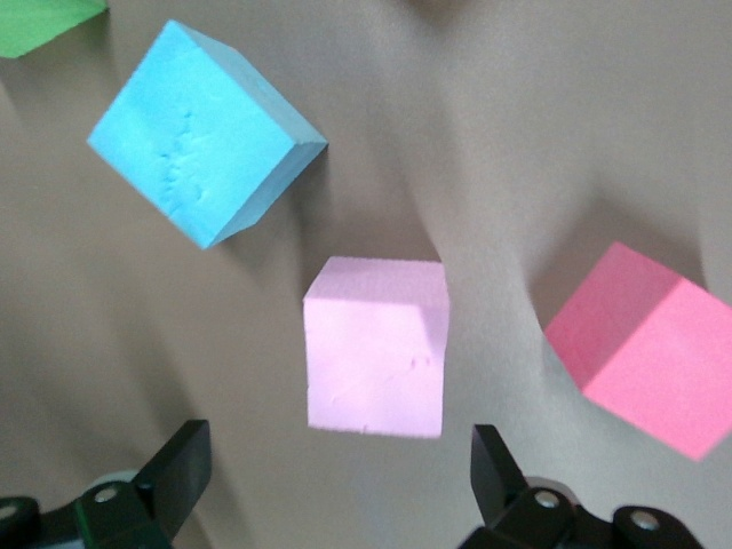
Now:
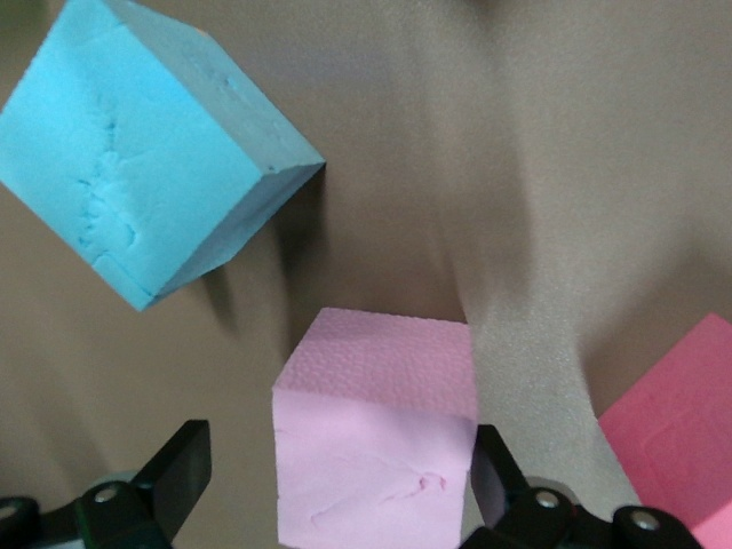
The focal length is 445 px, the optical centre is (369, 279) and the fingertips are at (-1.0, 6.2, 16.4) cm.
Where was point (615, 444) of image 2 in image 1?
[557, 346]
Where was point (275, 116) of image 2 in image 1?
[290, 109]
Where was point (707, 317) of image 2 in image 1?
[613, 244]
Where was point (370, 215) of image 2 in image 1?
[362, 182]
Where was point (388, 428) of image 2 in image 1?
[387, 323]
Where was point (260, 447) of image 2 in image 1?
[284, 365]
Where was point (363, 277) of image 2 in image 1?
[358, 231]
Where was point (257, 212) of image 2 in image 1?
[285, 176]
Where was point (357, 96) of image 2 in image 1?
[350, 92]
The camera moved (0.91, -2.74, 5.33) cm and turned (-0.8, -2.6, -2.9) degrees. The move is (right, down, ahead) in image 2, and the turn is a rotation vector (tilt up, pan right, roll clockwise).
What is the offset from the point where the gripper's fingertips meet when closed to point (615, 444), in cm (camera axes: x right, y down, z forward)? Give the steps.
Match in image 1: (557, 346)
Lens distortion: small
Corrected for the turn = (557, 346) rotated by (0.8, 2.6, 2.9) degrees = (577, 351)
Disparity in y = 351 - 444 = -93 px
Pixels from centre = 351 - 279 = 72 px
Depth = (focal length × move down - pixels from centre × move ahead) / disparity = (445 × (-2.74) - 72 × 5.33) / (-93) = (-1219.3 - 383.76) / (-93) = -1603.06 / (-93) = 17.2 cm
Right of the camera ≈ 9.6 cm
Down from the camera ≈ 6.5 cm
From the fingertips = (right, down, depth) - fingertips = (9.6, 6.5, 17.2) - (-1.0, 6.2, 16.4) = (10.6, 0.3, 0.8) cm
Would the fingertips close on that exact spot? no
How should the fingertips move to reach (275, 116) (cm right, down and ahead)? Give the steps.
Match in image 1: (290, 109)
Lens distortion: small
Corrected for the turn = (290, 109) rotated by (0.8, 2.6, 2.9) degrees = (319, 100)
Disparity in x = 319 - 275 = 44 px
Pixels from centre = 319 - 369 = -50 px
Depth = (focal length × move right - pixels from centre × move ahead) / disparity = (445 × 0.91 - (-50) × 5.33) / 44 = (404.95 - (-266.5)) / 44 = 671.45 / 44 = 15.3 cm
Right of the camera = (x - centre x) × depth / focal length = (275 - 369) × 15.3 / 445 = -3.2 cm
Down from the camera = (y - centre y) × depth / focal length = (116 - 279) × 15.3 / 445 = -5.6 cm
From the fingertips = (right, down, depth) - fingertips = (-3.2, -5.6, 15.3) - (-1.0, 6.2, 16.4) = (-2.2, -11.8, -1.1) cm
Would the fingertips close on that exact spot? no
